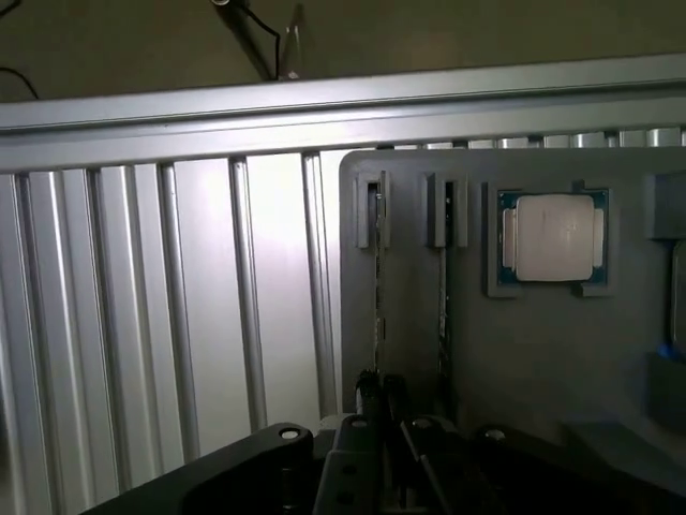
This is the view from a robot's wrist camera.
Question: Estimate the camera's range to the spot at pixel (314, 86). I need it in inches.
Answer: I'd estimate 8.6in.

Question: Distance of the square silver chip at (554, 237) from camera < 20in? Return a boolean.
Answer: True

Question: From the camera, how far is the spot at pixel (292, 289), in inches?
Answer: 8.9in, roughly.

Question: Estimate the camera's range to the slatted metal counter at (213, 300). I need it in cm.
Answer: 22.8cm or so.

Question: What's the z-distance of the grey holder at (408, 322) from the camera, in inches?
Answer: That's 8.4in.

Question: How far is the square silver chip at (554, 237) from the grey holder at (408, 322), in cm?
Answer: Around 8.1cm.

